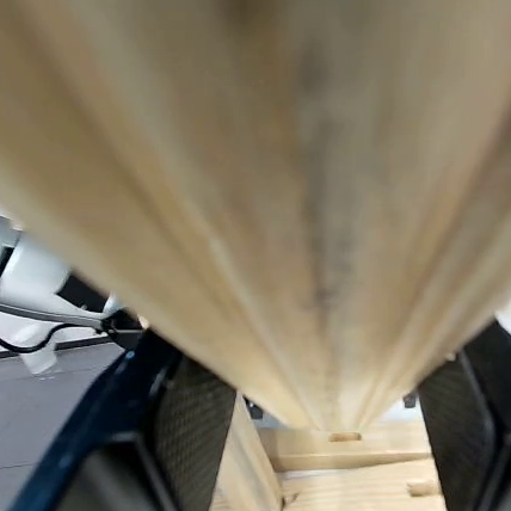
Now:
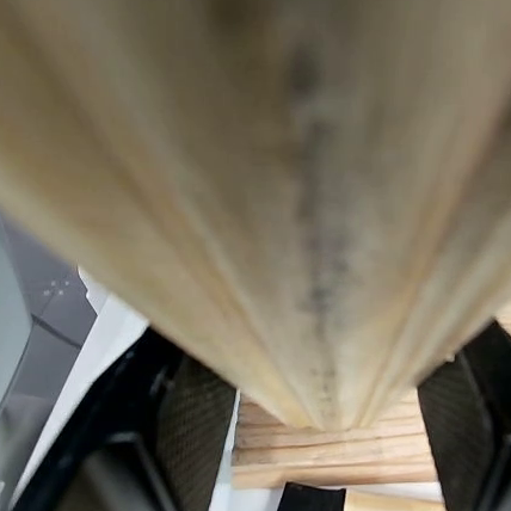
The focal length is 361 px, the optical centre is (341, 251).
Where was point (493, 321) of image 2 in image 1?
on the gripper
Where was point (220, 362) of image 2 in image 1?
on the gripper
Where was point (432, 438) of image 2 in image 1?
on the gripper
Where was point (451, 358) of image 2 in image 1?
on the gripper
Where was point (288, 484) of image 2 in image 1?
out of view
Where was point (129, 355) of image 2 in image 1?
on the gripper
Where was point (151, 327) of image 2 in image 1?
on the gripper
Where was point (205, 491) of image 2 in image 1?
on the gripper
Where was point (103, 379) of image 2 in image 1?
on the gripper
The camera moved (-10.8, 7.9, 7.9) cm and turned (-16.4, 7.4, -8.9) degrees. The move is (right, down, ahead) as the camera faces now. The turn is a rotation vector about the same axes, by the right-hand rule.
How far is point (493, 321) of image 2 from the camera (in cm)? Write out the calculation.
In image 1: it moves with the camera, so can't triangulate
Depth ≈ 7.0 cm
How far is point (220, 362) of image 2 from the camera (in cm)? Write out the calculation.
In image 1: it moves with the camera, so can't triangulate
Depth ≈ 6.8 cm
